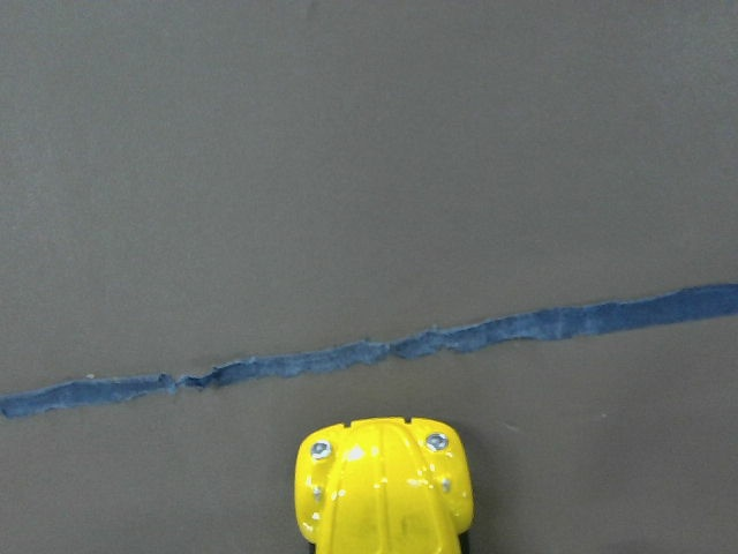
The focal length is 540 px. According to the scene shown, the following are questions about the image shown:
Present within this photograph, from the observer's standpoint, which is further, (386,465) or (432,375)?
(432,375)

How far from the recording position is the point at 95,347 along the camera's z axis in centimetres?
16.8

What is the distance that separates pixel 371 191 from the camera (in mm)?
165

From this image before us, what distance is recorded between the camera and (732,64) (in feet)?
0.525

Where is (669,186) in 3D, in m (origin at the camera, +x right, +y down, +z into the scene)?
(0.090, -0.028, 0.160)

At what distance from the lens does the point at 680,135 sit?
0.526 feet

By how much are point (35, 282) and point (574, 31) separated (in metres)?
0.185

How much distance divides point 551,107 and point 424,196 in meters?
0.047

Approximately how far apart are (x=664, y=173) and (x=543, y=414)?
81mm

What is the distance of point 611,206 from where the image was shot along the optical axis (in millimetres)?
161

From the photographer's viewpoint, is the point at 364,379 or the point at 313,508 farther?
the point at 364,379

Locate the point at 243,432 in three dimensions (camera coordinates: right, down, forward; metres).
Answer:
(-0.039, 0.047, 0.165)

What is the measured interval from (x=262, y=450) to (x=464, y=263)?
3.32 inches

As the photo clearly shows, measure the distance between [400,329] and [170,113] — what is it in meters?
0.099

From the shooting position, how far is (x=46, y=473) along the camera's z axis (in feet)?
0.552

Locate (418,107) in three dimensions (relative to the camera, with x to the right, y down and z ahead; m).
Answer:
(0.015, -0.053, 0.164)

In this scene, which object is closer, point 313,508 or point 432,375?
point 313,508

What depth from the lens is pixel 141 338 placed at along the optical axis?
16.7 centimetres

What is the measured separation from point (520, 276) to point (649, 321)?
0.040m

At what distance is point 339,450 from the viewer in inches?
5.65

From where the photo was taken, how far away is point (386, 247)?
164mm
